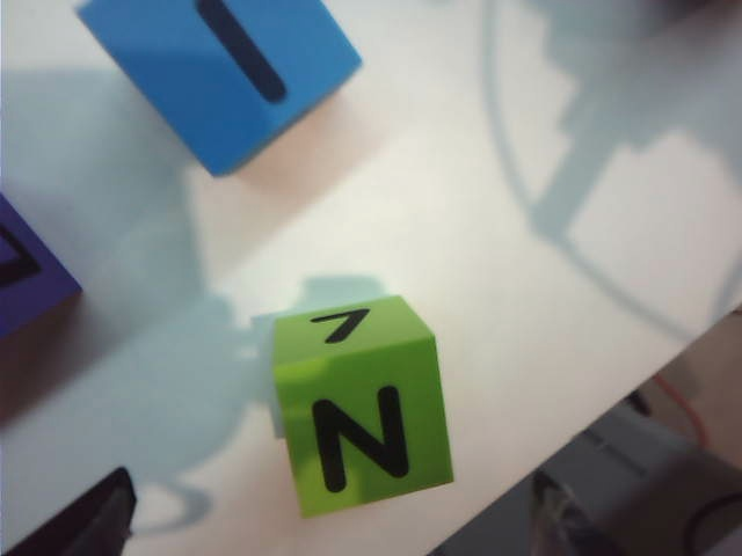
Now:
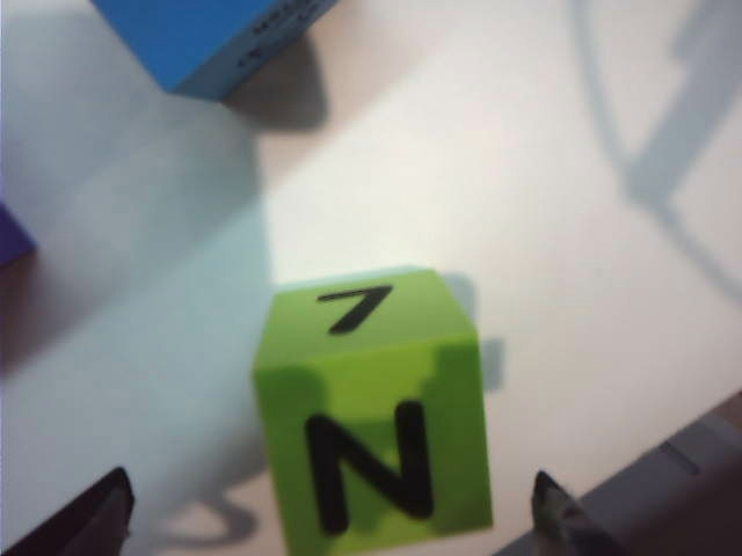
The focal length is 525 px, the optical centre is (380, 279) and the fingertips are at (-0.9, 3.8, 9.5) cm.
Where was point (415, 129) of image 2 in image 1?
[383, 191]
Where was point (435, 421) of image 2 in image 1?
[407, 400]
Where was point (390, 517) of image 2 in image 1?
[377, 476]
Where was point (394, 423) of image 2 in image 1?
[377, 403]
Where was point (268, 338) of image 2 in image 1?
[278, 348]
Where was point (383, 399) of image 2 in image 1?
[368, 385]
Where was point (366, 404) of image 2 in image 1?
[356, 390]
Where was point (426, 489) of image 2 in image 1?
[403, 454]
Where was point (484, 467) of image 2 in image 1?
[444, 435]
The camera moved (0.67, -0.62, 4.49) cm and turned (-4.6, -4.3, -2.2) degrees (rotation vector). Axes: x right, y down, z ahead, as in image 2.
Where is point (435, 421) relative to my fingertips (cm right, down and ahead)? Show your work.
Match in image 1: (407, 400)
Lens distortion: small
With the camera's turn undone = (407, 400) rotated by (4.6, 4.3, 2.2) degrees = (442, 359)
Disparity in y = 359 − 421 = -62 px
Pixels from centre = 359 − 279 = 80 px
Depth = (focal length × move down − pixels from centre × move ahead) / disparity = (525 × (-0.62) − 80 × 4.49) / (-62) = (-325.5 − 359.2) / (-62) = -684.7 / (-62) = 11.0 cm
Right of the camera = (x − centre x) × depth / focal length = (435 − 380) × 11.0 / 525 = 1.2 cm
Down from the camera = (y − centre y) × depth / focal length = (421 − 279) × 11.0 / 525 = 3.0 cm
Offset = (right, down, depth) − fingertips = (1.2, 3.0, 11.0) − (-0.9, 3.8, 9.5) = (2.1, -0.8, 1.5) cm
Between the fingers? no
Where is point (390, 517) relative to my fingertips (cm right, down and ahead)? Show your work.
Match in image 1: (377, 476)
Lens distortion: small
With the camera's turn undone = (377, 476) rotated by (4.6, 4.3, 2.2) degrees = (409, 430)
Disparity in y = 430 − 517 = -87 px
Pixels from centre = 430 − 279 = 151 px
Depth = (focal length × move down − pixels from centre × move ahead) / disparity = (525 × (-0.62) − 151 × 4.49) / (-87) = (-325.5 − 677.99) / (-87) = -1003.49 / (-87) = 11.5 cm
Right of the camera = (x − centre x) × depth / focal length = (390 − 380) × 11.5 / 525 = 0.2 cm
Down from the camera = (y − centre y) × depth / focal length = (517 − 279) × 11.5 / 525 = 5.2 cm
Offset = (right, down, depth) − fingertips = (0.2, 5.2, 11.5) − (-0.9, 3.8, 9.5) = (1.1, 1.4, 2.0) cm
Between the fingers? no
